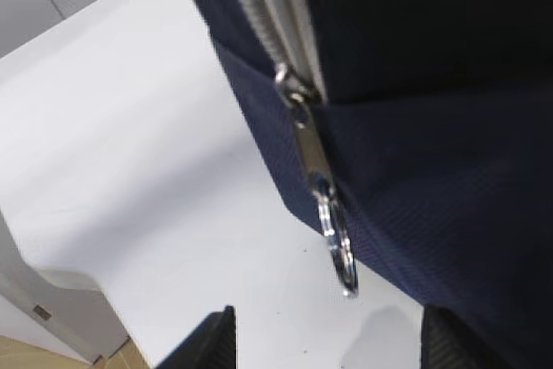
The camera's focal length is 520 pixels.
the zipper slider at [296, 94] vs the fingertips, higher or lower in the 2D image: higher
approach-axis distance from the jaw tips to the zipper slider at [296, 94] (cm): 0.6
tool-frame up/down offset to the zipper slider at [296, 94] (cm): up by 5.6
